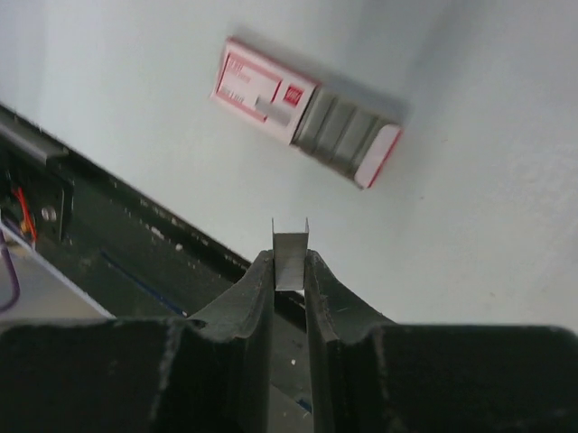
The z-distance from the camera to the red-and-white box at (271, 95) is 211 millimetres.
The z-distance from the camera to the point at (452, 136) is 182 millimetres.
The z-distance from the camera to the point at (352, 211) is 217 millimetres.
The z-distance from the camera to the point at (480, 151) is 177 millimetres.
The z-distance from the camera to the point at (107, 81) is 283 millimetres.
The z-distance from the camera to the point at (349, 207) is 217 millimetres.
